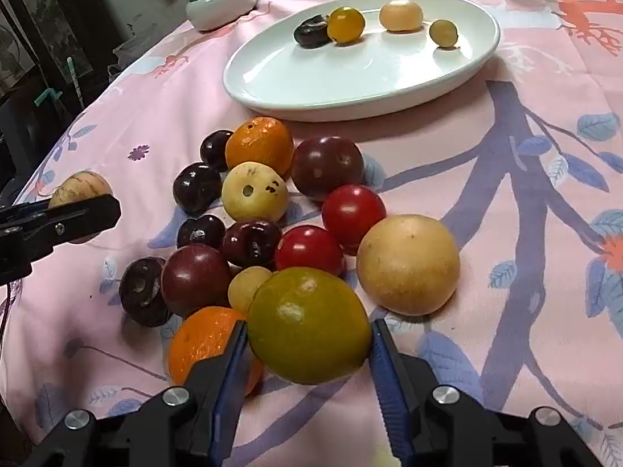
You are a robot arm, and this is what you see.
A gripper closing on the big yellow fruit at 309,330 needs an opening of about 4 centimetres.
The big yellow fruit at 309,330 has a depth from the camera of 10 centimetres.
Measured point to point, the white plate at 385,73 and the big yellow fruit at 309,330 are 25 centimetres apart.
